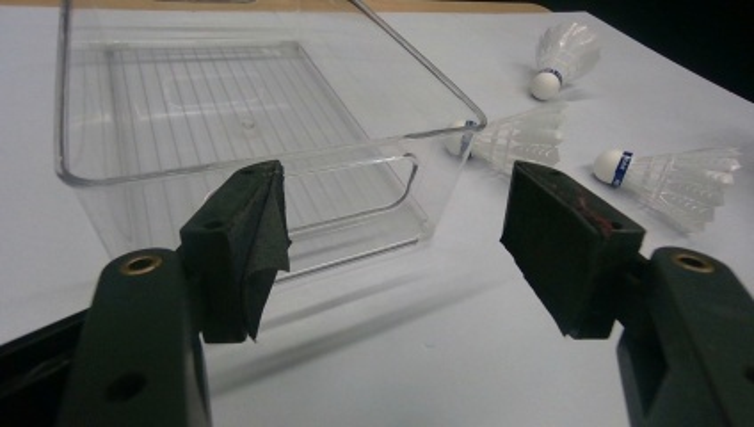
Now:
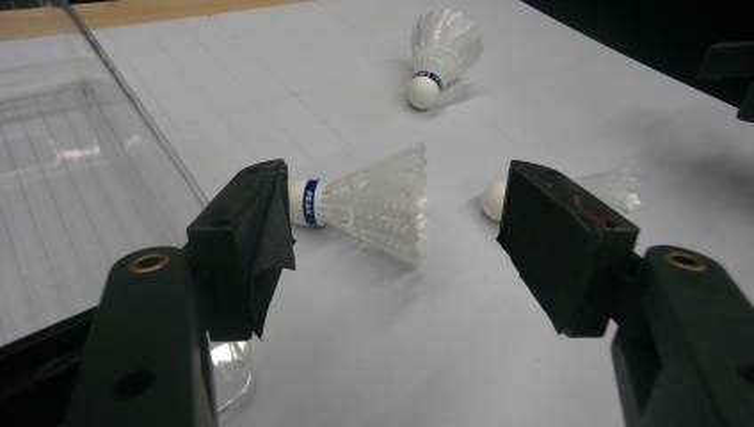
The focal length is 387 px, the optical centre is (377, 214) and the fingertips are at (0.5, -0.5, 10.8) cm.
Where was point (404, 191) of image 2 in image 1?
[549, 142]
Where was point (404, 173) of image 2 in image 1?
[549, 129]
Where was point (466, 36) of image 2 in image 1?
[588, 46]
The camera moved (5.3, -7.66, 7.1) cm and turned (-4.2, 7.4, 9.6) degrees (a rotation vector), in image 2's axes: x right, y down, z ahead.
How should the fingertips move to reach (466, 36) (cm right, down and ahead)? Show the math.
Match in image 1: (588, 46)
Lens distortion: small
With the camera's turn undone = (588, 46) rotated by (4.2, -7.4, -9.6) degrees = (502, -7)
Parallax in y = -7 - 36 = -43 px
Pixels from centre = -7 - 214 = -221 px
Depth = (focal length * move down - pixels from centre * move ahead) / parallax = (387 * (-7.66) - (-221) * 7.1) / (-43) = (-2964.42 - (-1569.1)) / (-43) = -1395.32 / (-43) = 32.4 cm
Right of the camera = (x - centre x) * depth / focal length = (466 - 377) * 32.4 / 387 = 7.5 cm
Down from the camera = (y - centre y) * depth / focal length = (36 - 214) * 32.4 / 387 = -14.9 cm
From the fingertips = (right, down, depth) - fingertips = (7.5, -14.9, 32.4) - (0.5, -0.5, 10.8) = (7.0, -14.4, 21.6) cm
Between the fingers? no
